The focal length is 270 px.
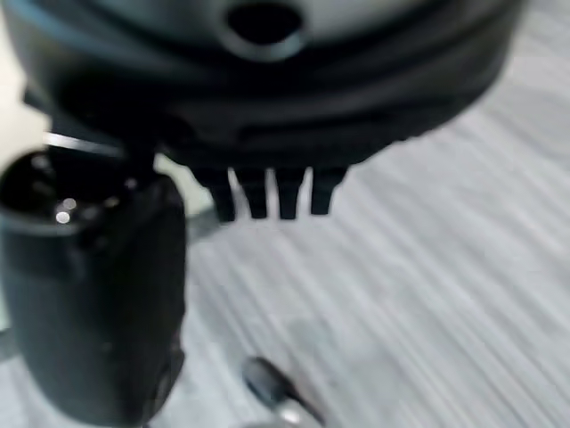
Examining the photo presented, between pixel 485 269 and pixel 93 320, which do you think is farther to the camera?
pixel 485 269

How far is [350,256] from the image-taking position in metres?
0.638

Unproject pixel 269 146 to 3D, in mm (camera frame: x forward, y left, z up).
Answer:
(69, 4, 20)

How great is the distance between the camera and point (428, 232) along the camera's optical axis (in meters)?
0.653

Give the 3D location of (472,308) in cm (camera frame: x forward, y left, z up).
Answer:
(58.0, -40.7, -18.3)

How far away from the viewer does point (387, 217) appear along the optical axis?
671 millimetres

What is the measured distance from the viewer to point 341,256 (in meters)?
0.639

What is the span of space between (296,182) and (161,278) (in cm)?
6.0

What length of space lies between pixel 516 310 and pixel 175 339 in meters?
0.733

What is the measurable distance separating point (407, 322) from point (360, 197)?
0.310 meters

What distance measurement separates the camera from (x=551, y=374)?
522mm

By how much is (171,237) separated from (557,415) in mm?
786

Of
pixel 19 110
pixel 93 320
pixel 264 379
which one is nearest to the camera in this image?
pixel 93 320

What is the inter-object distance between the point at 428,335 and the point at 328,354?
0.215 m

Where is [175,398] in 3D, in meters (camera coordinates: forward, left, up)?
(0.544, 0.218, -0.353)

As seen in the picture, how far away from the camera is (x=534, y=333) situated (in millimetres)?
553

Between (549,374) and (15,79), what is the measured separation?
1.000 m

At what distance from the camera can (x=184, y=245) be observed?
0.084 meters

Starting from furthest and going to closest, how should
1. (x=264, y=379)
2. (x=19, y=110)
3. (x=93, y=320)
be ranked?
(x=264, y=379)
(x=19, y=110)
(x=93, y=320)

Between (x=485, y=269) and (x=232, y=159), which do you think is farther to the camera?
(x=485, y=269)

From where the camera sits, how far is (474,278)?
0.604 metres

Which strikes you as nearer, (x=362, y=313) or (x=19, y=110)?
(x=19, y=110)

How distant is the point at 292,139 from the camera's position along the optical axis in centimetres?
6.8
